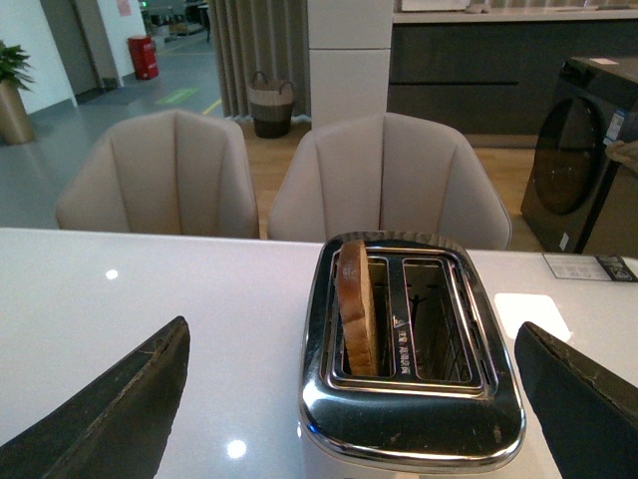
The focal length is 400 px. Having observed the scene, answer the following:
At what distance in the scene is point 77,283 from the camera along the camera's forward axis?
666mm

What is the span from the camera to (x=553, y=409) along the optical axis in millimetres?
86

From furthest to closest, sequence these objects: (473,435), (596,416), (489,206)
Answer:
(489,206)
(473,435)
(596,416)

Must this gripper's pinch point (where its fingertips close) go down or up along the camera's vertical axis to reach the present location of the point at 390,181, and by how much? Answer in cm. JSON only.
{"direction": "up", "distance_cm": 16.1}

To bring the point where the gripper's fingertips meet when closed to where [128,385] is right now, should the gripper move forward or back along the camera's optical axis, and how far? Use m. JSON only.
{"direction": "back", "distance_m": 0.027}

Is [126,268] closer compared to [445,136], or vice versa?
[126,268]

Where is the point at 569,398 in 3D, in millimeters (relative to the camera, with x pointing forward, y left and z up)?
(81, -52, -32)

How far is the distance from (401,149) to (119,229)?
700 millimetres

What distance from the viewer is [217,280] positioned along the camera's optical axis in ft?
2.21

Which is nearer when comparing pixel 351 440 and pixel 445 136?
pixel 351 440

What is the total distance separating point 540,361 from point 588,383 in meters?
0.01

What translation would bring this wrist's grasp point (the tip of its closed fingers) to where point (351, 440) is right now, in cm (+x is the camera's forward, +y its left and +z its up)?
(13.8, -1.2, -9.6)

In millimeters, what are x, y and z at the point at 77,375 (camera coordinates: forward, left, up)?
(510, 313, -171)

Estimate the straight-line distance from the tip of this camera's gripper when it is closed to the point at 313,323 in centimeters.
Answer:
22.2

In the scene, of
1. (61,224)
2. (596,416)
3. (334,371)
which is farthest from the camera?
(61,224)

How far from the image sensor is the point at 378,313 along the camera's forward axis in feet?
1.30

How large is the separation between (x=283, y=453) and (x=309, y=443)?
0.612 feet

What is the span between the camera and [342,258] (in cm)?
32.8

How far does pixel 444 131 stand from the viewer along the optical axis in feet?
2.82

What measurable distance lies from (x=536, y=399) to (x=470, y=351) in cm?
22.0

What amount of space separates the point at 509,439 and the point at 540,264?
1.774 feet

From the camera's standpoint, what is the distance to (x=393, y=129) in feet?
2.85

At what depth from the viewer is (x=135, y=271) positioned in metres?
0.70

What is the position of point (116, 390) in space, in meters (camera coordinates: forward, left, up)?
(0.072, 0.037, -0.027)

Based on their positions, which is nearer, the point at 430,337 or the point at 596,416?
the point at 596,416

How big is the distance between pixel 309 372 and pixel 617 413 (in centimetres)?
22.6

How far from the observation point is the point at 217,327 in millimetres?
579
